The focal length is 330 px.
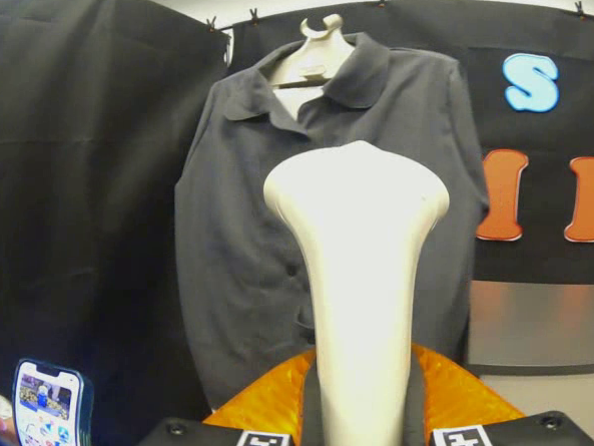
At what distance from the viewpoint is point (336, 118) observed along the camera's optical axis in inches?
16.52

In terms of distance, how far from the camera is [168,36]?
105.0 centimetres

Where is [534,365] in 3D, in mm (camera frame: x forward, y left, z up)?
(305, -294, -221)

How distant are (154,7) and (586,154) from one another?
1731mm

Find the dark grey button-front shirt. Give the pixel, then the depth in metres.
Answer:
(255, 242), 0.476 metres

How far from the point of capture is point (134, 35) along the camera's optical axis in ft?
2.952

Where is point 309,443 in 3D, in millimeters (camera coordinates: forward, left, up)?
(74, 1, -72)

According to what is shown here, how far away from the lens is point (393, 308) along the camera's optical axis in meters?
0.118

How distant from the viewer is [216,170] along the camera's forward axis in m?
0.507

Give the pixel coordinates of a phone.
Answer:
(52, 422)

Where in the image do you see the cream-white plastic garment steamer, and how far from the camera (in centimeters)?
[358, 282], 12.2 centimeters

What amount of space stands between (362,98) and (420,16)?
978 mm

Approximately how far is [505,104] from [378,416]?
1133 millimetres

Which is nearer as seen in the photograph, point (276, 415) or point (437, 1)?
point (276, 415)

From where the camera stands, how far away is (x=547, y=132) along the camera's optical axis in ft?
2.641

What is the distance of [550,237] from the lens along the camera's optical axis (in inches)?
33.48

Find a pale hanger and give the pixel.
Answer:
(315, 56)

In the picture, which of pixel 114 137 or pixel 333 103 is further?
pixel 114 137

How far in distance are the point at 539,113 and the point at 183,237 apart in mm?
1107

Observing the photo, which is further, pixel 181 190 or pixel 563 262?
pixel 563 262

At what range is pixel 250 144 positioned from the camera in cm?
47.7
